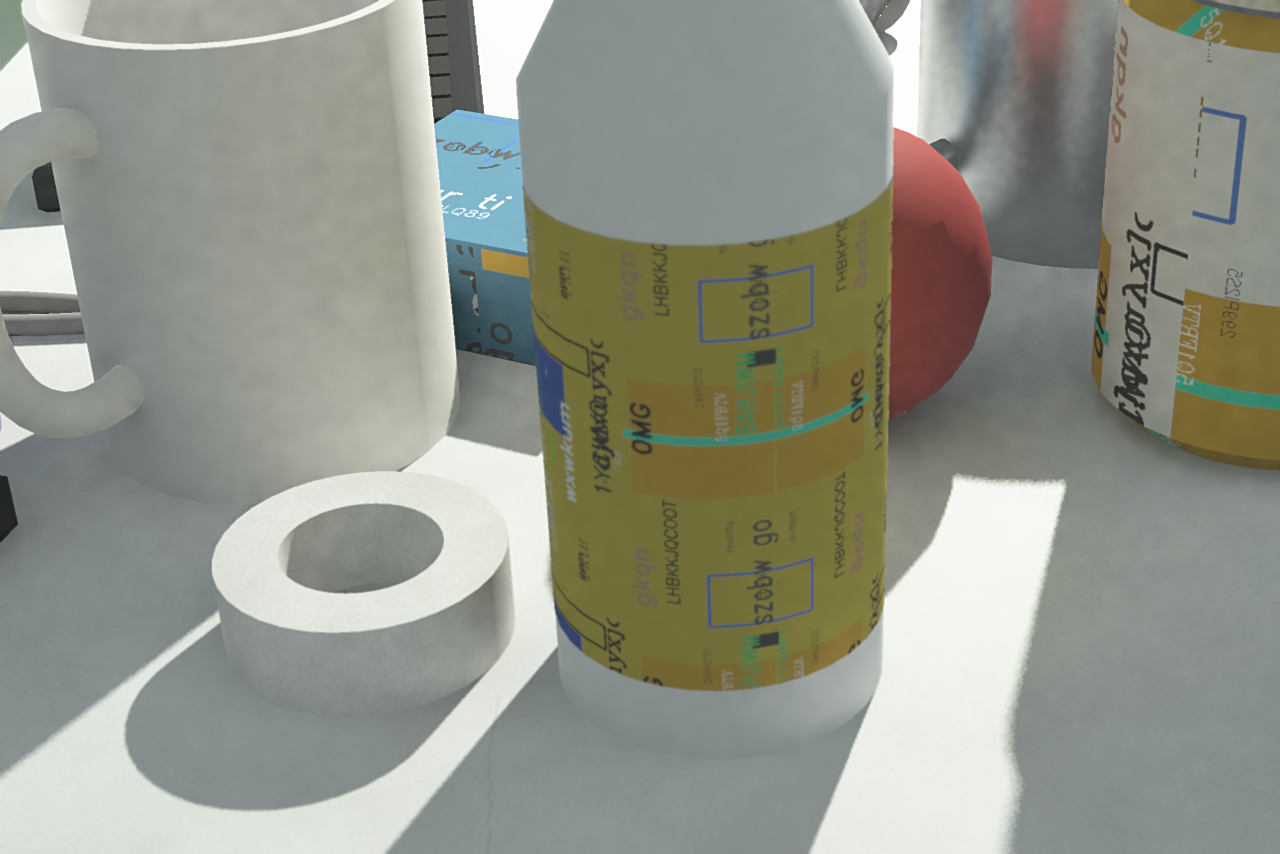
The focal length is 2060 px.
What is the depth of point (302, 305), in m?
0.43
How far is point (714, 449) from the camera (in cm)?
33.4
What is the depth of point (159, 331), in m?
0.43
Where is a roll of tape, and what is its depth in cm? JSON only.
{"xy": [367, 631], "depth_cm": 37.1}
